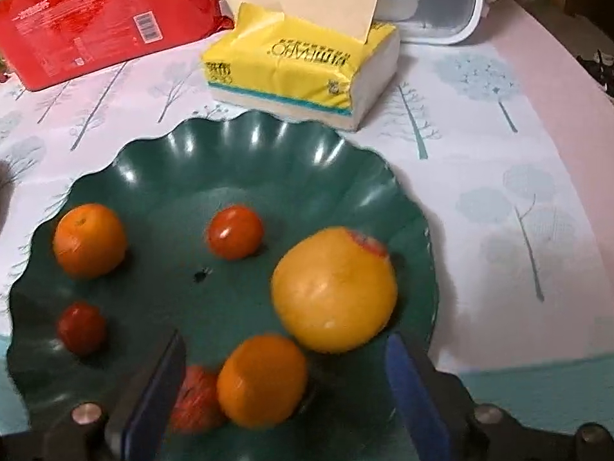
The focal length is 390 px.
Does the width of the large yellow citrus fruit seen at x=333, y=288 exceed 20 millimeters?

yes

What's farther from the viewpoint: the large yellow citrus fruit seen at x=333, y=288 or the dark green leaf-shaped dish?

the dark green leaf-shaped dish

